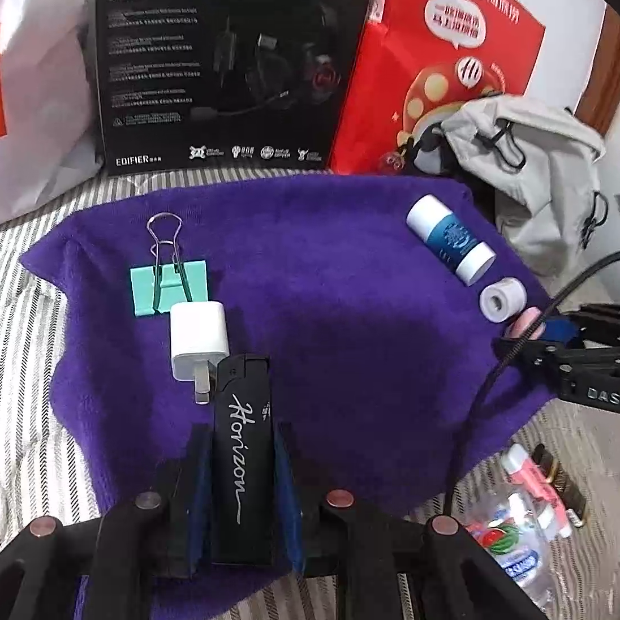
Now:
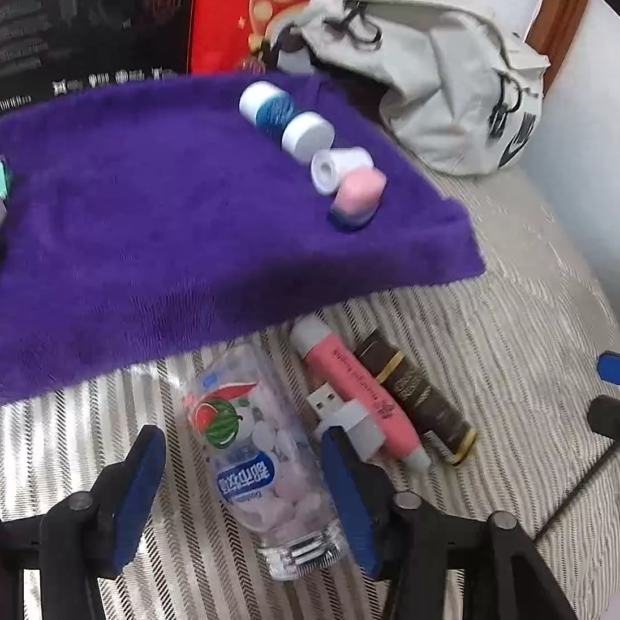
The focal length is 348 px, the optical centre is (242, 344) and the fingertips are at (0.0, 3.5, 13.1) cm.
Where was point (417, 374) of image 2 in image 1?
[563, 471]
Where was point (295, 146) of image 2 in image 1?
[472, 275]
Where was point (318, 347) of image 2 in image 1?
[522, 468]
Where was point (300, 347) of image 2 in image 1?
[510, 469]
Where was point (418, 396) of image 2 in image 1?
[565, 487]
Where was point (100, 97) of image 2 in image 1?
[284, 190]
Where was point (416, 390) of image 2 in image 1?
[564, 483]
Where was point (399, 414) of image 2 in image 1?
[560, 503]
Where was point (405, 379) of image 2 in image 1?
[559, 477]
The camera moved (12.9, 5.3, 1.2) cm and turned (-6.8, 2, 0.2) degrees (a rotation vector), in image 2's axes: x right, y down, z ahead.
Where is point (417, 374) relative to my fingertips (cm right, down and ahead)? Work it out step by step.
In image 1: (563, 471)
Lens distortion: too large to triangulate
Estimated depth ≈ 15.1 cm
Right of the camera ≈ 8.4 cm
Down from the camera ≈ 1.4 cm
From the fingertips = (right, down, depth) − fingertips = (8.4, 1.4, 15.1) − (0.0, 3.5, 13.1) = (8.4, -2.1, 2.0) cm
Between the fingers? no
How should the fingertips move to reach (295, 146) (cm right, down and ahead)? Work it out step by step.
In image 1: (472, 275)
Lens distortion: too large to triangulate
Estimated depth ≈ 20.1 cm
Right of the camera ≈ 3.5 cm
Down from the camera ≈ -13.1 cm
From the fingertips = (right, down, depth) − fingertips = (3.5, -13.1, 20.1) − (0.0, 3.5, 13.1) = (3.5, -16.6, 7.0) cm
Between the fingers? no
